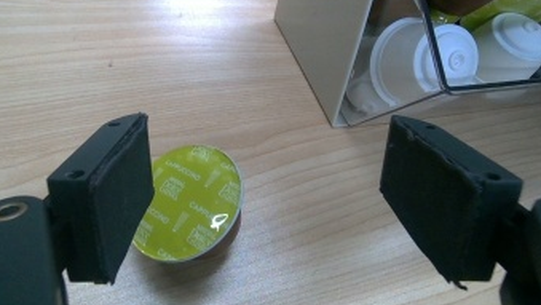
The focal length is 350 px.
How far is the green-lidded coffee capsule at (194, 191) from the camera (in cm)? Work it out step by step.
Actual size: about 5.1 cm
Edges: (177, 261), (206, 146)
Size in pixels = sqrt((206 - 177)^2 + (261 - 146)^2) = 119 px
Distance from the camera = focal length * actual size / size in pixels = 350 * 5.1 / 119 = 15.0 cm
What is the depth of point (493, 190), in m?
0.069
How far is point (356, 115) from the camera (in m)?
0.224
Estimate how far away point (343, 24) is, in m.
0.207
